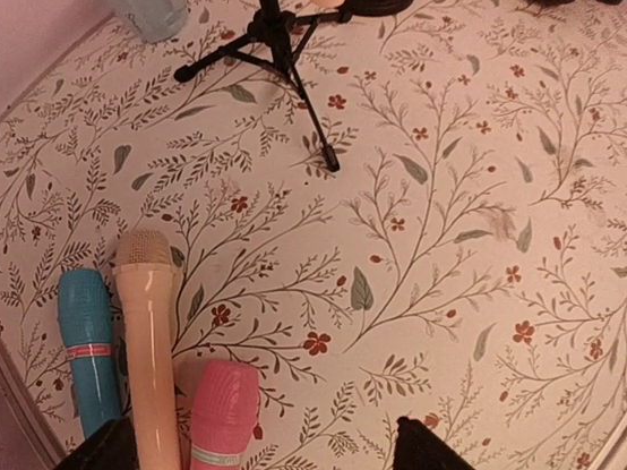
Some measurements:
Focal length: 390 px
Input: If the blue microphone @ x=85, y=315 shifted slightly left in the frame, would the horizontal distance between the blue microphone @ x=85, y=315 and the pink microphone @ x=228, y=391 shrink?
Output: no
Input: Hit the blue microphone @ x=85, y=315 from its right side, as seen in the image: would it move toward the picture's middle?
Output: no
